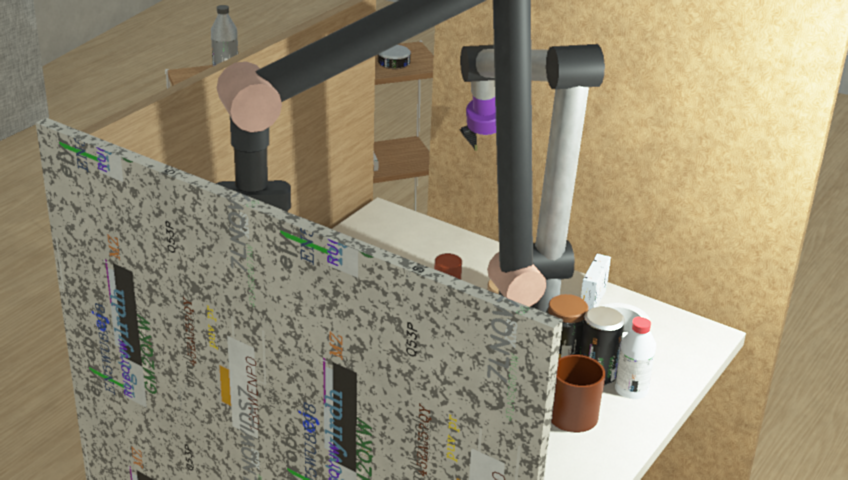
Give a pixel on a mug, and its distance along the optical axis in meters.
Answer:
(577, 393), 1.966 meters

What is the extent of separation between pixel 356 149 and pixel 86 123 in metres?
2.563

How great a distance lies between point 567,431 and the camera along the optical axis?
6.590ft

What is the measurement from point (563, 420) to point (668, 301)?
2.192ft

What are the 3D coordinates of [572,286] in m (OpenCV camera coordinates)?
(0.278, 0.087, 2.364)

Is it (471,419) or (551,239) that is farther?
(551,239)

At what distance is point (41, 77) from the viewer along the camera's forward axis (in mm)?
4728

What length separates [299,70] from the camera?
5.513ft

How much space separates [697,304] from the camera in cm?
254.9

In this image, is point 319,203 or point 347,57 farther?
point 319,203

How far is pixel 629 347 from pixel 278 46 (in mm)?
795

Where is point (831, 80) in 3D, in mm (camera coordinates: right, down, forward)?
(707, -277, 2190)

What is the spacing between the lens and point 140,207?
1720 mm

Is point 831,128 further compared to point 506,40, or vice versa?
point 831,128

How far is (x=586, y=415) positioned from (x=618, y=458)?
0.084 m

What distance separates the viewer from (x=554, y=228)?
2122 millimetres

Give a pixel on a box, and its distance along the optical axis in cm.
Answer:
[595, 281], 224.7 cm

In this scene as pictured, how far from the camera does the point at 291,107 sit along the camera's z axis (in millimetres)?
2295

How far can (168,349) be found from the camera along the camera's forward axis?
1827mm
